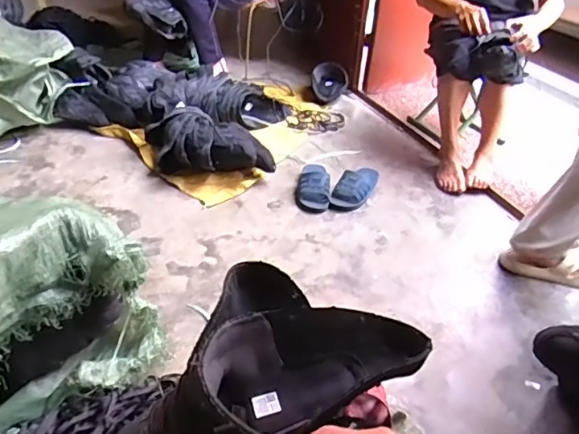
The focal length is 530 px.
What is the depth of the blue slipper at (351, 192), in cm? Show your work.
Edges: (369, 167), (339, 211)
True size across the view ≈ 15.6 cm
Size in the image = √((369 − 339)² + (211 − 167)²) = 53 px
Distance from the camera = focal length × true size ÷ size in the image = 530 × 15.6 ÷ 53 = 156.0 cm
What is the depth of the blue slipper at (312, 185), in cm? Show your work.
Edges: (312, 163), (312, 213)
True size across the view ≈ 14.8 cm
Size in the image = 213 − 163 = 50 px
Distance from the camera = focal length × true size ÷ size in the image = 530 × 14.8 ÷ 50 = 156.9 cm
